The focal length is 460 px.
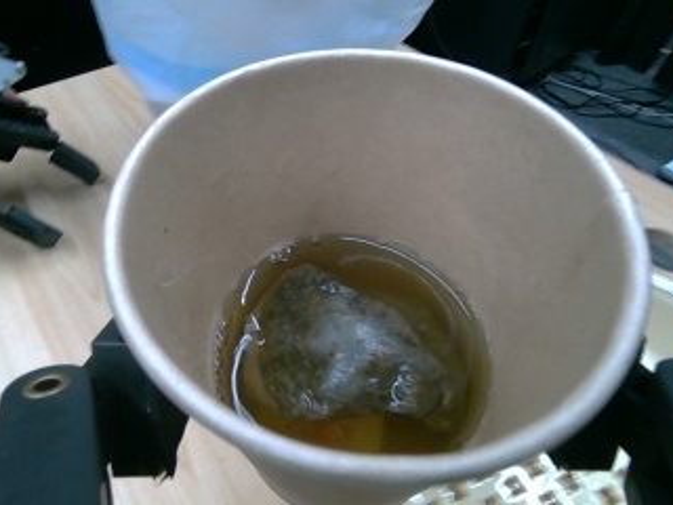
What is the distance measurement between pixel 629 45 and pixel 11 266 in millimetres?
2377

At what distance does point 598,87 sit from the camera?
189.6 centimetres

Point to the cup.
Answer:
(366,169)

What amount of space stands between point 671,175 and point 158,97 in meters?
1.721

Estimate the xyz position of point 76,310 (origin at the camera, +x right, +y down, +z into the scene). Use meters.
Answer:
(-0.185, 0.041, 0.313)

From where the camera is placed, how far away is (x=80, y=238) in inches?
13.99

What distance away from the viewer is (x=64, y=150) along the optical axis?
368 millimetres

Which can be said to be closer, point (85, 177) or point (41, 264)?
point (41, 264)

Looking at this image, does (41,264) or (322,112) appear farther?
(41,264)

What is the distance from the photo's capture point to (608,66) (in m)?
2.022

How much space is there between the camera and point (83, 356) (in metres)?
0.291

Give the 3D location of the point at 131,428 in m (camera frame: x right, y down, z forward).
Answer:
(-0.032, 0.027, 0.069)

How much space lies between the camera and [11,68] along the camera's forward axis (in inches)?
11.99

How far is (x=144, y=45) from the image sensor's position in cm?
28.2

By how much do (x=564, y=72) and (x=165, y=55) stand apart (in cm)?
207.2

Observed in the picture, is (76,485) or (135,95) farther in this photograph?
(135,95)

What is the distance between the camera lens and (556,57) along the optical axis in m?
1.827

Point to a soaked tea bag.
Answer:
(339, 352)

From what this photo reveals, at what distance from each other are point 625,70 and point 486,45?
0.781 meters
